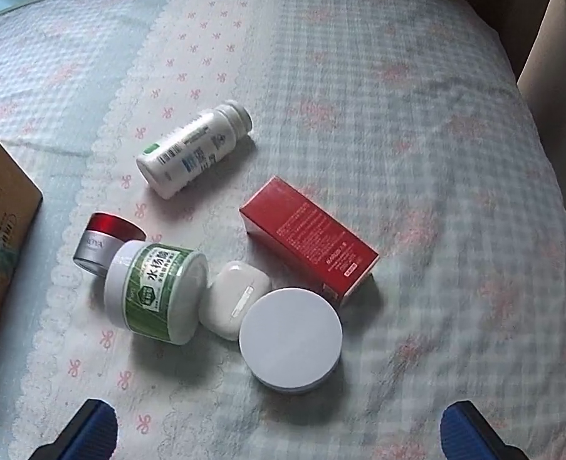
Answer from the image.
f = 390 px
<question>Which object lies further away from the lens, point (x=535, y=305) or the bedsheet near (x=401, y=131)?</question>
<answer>The bedsheet near (x=401, y=131), I'd say.</answer>
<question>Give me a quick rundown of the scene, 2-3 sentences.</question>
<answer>A handful of small containers and boxes are grouped on a pale patterned cloth with checks, pink prints and a lace-look strip. Most of the items are white or red, and part of a brown box shows at the left edge. Two dark gripper tips poke in at the bottom corners.</answer>
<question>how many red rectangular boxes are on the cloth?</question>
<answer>just one</answer>
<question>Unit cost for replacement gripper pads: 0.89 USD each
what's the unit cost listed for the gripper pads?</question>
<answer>The gripper pads are listed at 0.89 USD each.</answer>
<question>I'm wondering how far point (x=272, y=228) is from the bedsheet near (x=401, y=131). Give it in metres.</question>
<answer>I get 0.183 m.</answer>
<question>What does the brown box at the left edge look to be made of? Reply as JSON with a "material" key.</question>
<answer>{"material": "cardboard"}</answer>
